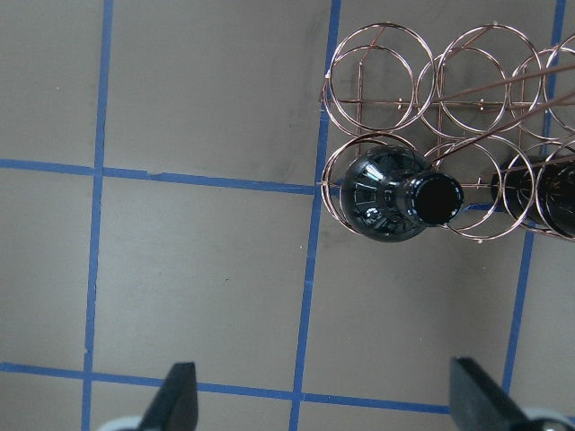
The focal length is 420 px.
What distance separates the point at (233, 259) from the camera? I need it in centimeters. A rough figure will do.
The camera is 47 cm from the point at (233, 259).
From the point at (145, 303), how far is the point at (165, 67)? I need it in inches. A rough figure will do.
I'd say 10 in.
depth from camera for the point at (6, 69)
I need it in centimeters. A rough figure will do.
About 45 cm from the camera.
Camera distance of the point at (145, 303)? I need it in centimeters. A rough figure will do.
About 47 cm.
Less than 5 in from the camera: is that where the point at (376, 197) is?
No.
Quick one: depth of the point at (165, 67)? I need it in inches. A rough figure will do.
I'd say 18 in.
